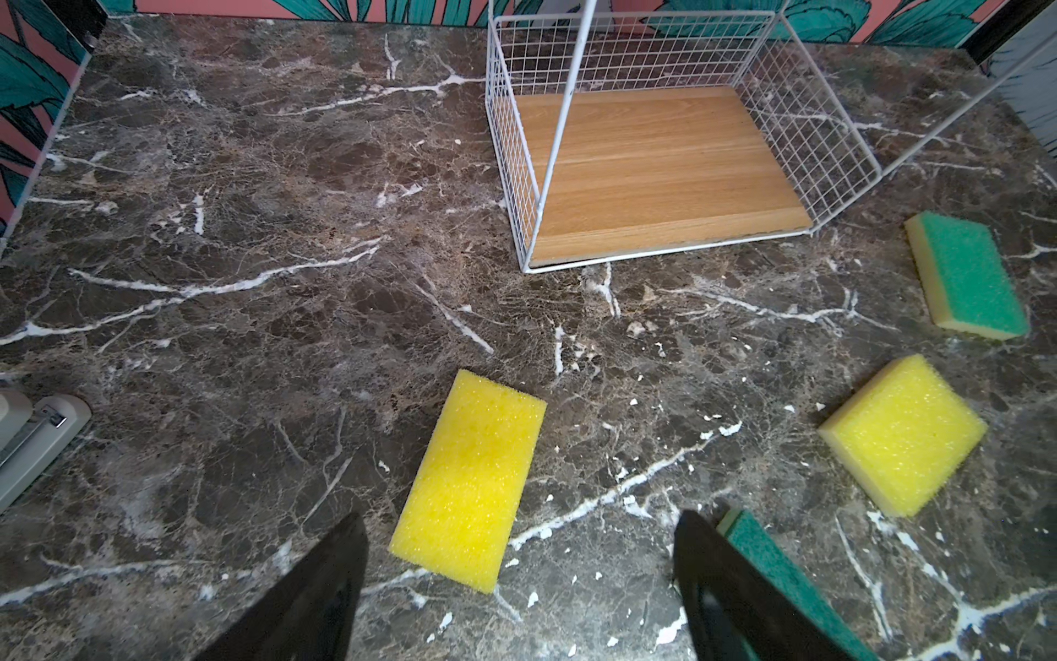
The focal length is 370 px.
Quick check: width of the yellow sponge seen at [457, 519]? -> 6.7cm
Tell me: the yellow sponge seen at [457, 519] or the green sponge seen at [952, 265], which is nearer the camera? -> the yellow sponge
